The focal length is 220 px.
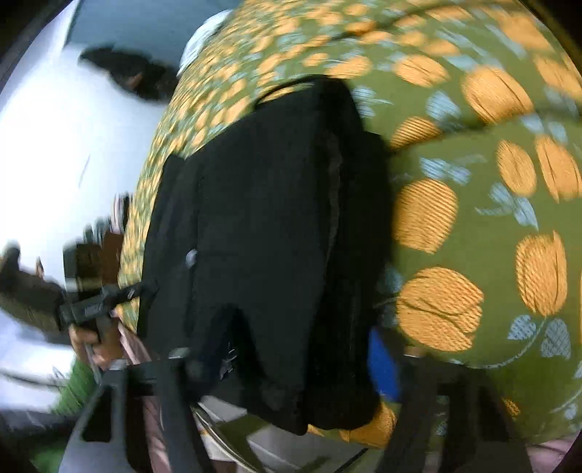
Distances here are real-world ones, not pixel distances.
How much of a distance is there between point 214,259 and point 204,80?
0.567m

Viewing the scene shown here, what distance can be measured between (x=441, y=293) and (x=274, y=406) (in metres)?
0.097

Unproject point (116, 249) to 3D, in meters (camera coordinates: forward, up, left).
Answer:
(1.265, 0.008, 1.301)

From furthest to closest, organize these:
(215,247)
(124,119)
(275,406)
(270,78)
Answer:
(124,119), (270,78), (215,247), (275,406)

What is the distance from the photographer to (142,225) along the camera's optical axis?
452 mm

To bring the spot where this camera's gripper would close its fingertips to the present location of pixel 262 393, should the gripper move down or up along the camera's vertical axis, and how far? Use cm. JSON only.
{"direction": "down", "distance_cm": 3.7}

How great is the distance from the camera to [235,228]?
0.392 feet

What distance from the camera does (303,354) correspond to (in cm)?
8.7

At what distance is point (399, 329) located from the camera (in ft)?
0.304

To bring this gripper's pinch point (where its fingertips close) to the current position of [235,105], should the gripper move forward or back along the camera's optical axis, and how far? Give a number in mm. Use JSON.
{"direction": "forward", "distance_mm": 143}

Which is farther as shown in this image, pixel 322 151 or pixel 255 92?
pixel 255 92

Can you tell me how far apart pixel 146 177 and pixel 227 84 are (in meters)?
0.467

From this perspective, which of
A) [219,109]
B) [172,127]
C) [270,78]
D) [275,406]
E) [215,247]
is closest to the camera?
[275,406]

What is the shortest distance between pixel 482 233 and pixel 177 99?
3.171 feet

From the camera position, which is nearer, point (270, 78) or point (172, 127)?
point (270, 78)

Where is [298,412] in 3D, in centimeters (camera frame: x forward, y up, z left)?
(8.7, -7.8, -0.2)

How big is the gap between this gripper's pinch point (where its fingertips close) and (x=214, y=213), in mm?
79

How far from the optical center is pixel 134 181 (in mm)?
1764

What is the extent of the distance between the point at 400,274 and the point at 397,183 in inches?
1.90

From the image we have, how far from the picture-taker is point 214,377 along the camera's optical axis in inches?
2.87

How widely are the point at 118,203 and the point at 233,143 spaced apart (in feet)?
6.388

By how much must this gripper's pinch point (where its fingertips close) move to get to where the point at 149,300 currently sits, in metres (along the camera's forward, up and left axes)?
(0.089, -0.023, 0.170)

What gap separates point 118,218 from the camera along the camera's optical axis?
138.7cm

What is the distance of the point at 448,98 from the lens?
0.088 metres

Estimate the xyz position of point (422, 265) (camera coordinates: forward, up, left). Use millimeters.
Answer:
(93, -7, -60)

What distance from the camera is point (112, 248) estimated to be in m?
1.238

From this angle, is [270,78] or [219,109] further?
[219,109]
